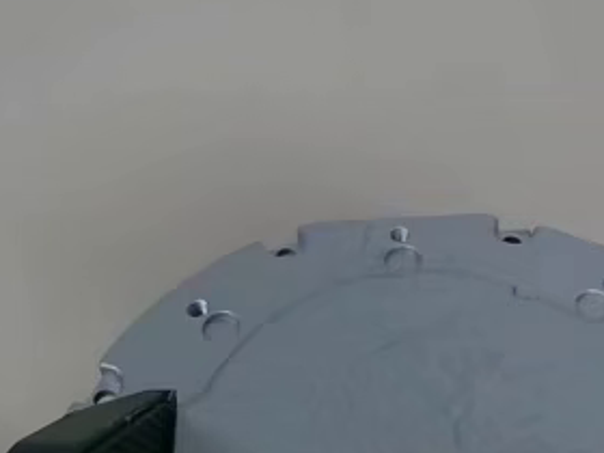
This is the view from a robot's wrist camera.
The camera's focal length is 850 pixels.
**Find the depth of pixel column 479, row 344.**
9.8 centimetres

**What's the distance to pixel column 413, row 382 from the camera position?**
9.5 centimetres

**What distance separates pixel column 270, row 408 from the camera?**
9.5 centimetres

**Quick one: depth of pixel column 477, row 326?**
10.0 centimetres

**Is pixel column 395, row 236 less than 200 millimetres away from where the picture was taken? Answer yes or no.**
yes

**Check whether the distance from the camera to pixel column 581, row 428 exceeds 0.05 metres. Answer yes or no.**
yes

